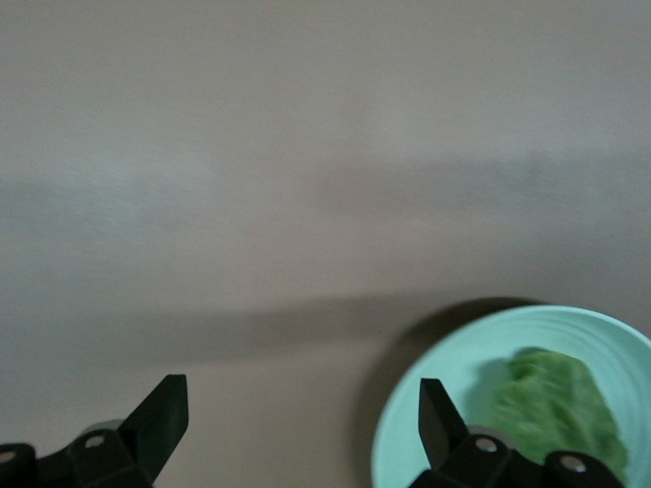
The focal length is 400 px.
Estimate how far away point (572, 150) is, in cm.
23.7
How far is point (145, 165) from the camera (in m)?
0.231
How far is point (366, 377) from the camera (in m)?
0.254
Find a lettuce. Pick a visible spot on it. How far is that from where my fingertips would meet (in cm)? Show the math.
Where the fingertips would meet: at (303, 397), depth: about 16.4 cm
Lettuce: at (550, 409), depth: about 24.8 cm
Ahead = object depth - fingertip depth = 24.8 - 16.4 = 8.4 cm
Right of the fingertips: about 15.1 cm
Down from the fingertips: about 4.0 cm
Straight-line distance = sqrt(ahead^2 + right^2 + down^2) = sqrt(8.4^2 + 15.1^2 + 4.0^2) = 17.7 cm
